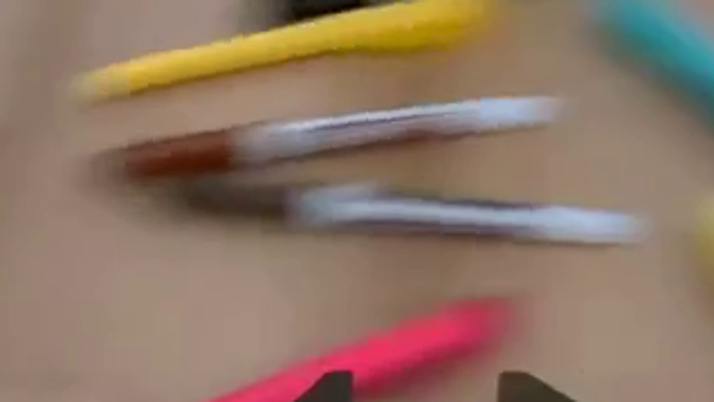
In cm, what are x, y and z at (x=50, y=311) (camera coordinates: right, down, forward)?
(-8.1, 2.9, 19.1)

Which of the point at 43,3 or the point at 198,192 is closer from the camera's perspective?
the point at 198,192

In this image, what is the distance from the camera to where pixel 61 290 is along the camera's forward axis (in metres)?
0.20

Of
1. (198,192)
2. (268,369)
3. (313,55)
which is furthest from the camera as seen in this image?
(313,55)

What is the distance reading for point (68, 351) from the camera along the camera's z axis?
18.6cm

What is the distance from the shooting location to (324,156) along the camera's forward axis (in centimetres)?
22.6

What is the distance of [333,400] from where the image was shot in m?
0.09

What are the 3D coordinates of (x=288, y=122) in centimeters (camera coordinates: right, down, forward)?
(-2.1, -2.3, 22.7)

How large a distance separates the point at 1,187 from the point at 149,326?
6.4 cm

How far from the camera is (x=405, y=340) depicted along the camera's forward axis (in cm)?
18.6

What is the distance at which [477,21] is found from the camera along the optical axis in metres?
0.26

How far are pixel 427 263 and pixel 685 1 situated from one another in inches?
6.13

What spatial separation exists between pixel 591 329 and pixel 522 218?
0.122 ft

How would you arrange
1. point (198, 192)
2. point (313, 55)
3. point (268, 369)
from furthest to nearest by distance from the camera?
point (313, 55)
point (198, 192)
point (268, 369)

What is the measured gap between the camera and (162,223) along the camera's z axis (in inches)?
8.23

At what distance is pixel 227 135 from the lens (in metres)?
0.22

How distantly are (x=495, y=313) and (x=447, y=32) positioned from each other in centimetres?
10.5

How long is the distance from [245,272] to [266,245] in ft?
0.03

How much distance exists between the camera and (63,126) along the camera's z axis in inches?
8.87

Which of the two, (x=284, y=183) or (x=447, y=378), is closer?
(x=447, y=378)

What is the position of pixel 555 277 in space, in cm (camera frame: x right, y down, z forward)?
(5.8, 2.2, 20.9)

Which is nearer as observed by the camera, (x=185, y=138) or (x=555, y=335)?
(x=555, y=335)

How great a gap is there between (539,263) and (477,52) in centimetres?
8.3
